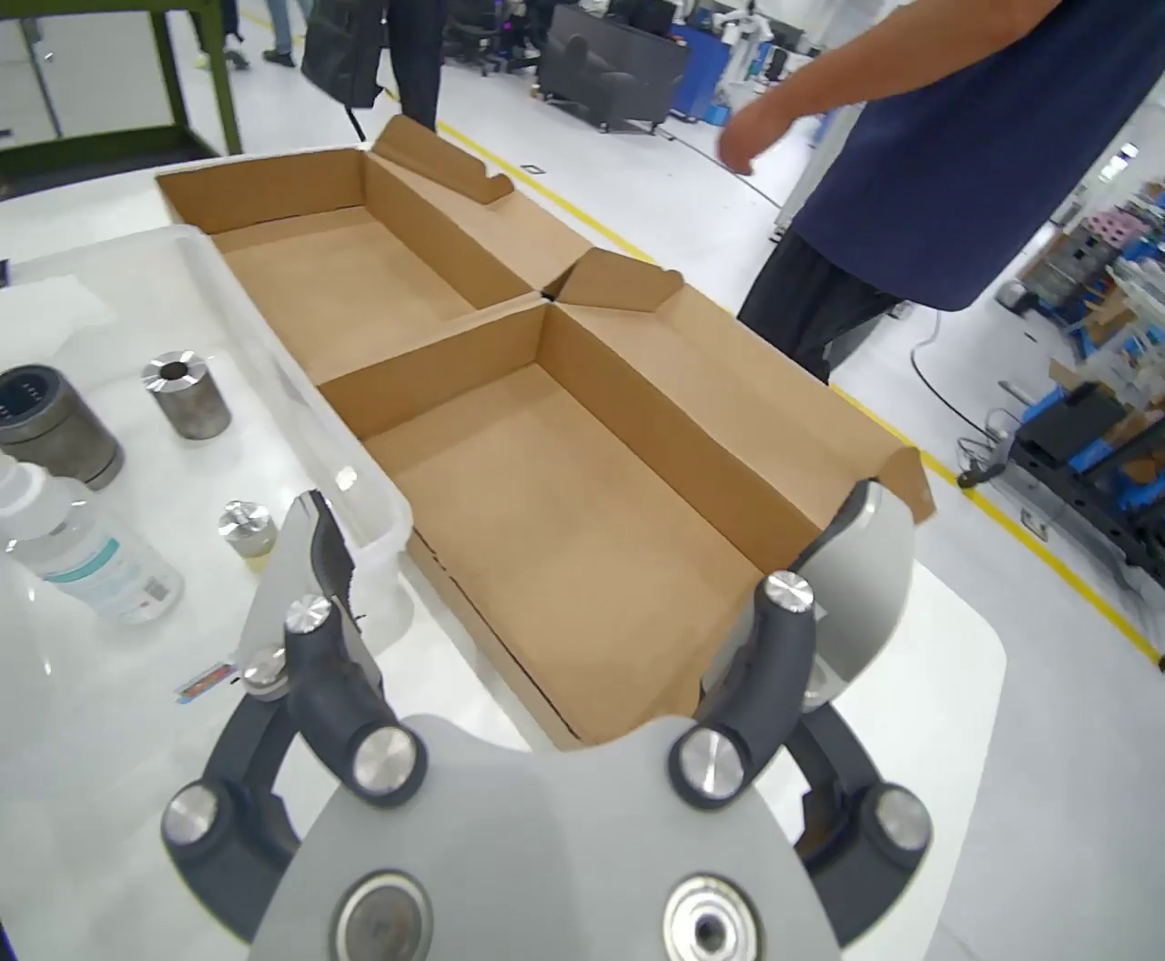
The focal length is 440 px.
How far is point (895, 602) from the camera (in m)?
0.079
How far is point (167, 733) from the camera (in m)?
0.216
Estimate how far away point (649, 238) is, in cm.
218.1
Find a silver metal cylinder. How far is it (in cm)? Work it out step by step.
Location: (179, 381)
Edge pixels: (164, 354), (207, 439)
Span in pixels = √((207 - 164)² + (439 - 354)²) = 95 px
True span ≈ 6.2 cm
Depth = focal length × true span / span in pixels = 440 × 6.2 / 95 = 28.7 cm
